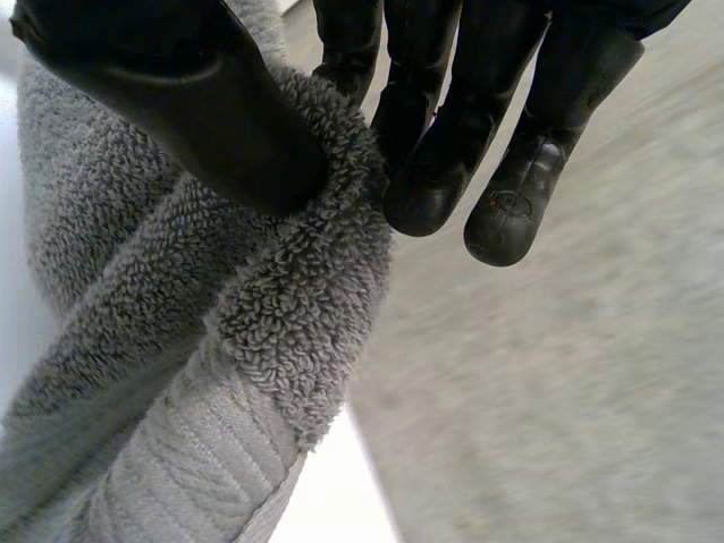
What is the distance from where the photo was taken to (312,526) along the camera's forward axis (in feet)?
1.748

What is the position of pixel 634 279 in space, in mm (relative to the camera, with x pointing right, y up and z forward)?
(361, -10, 591)

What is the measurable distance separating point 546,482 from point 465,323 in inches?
9.38

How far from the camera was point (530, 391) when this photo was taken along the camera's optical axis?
0.628 m

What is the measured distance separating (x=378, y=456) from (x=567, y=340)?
339mm

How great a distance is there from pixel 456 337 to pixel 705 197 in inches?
14.60

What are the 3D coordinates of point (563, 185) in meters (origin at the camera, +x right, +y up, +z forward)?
(0.291, 0.125, 0.643)

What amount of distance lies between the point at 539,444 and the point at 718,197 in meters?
0.394

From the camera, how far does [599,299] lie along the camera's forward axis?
23.84 inches

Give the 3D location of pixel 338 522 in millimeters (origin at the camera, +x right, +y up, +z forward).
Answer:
(-30, -325, 579)

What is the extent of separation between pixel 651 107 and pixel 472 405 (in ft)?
1.593

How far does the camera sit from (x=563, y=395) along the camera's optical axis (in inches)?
23.98

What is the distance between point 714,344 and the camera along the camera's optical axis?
0.546 m

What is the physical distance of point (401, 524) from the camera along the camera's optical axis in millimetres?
682

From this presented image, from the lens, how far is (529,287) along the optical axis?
0.647 metres

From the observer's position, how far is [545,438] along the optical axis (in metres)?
0.612

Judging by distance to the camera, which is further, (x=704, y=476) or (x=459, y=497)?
(x=459, y=497)

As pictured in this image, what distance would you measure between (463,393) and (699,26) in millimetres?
597

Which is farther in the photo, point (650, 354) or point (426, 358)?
point (426, 358)

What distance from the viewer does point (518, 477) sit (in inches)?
24.44
